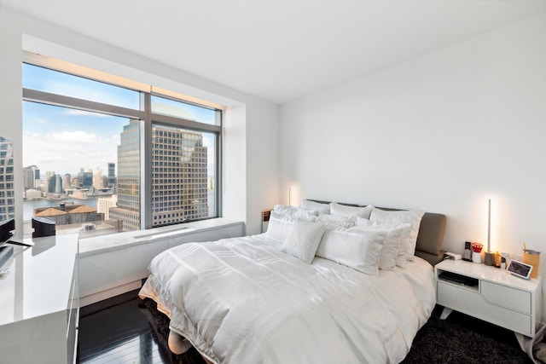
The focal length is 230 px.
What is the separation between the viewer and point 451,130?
2.48 m

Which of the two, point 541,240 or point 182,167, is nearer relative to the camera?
point 541,240

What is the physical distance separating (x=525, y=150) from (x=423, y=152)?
2.61 feet

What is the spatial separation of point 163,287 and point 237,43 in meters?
2.52

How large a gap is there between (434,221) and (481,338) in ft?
3.39

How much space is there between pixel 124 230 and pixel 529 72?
4.82 m

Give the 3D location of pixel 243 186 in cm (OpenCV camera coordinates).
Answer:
(-50, 7, 394)

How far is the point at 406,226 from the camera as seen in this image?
226 centimetres

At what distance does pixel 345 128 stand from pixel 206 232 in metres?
2.55

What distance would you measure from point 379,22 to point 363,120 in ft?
4.23

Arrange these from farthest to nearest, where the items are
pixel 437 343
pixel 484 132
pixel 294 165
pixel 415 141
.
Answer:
pixel 294 165
pixel 415 141
pixel 484 132
pixel 437 343

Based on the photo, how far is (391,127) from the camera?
116 inches

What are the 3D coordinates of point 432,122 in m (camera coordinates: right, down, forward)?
(1.78, -0.67, 2.61)

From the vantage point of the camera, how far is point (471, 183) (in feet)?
7.75

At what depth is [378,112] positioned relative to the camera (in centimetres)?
306

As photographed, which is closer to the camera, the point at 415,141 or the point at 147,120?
the point at 415,141

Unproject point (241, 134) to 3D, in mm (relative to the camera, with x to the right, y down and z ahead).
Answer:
(-547, -817, 3996)

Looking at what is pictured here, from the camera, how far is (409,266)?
87.5 inches

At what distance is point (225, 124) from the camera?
4328 millimetres

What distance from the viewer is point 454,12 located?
77.9 inches

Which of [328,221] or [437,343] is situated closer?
[437,343]

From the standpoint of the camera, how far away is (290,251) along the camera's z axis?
94.4 inches

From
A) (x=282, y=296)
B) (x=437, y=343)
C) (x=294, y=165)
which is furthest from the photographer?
(x=294, y=165)
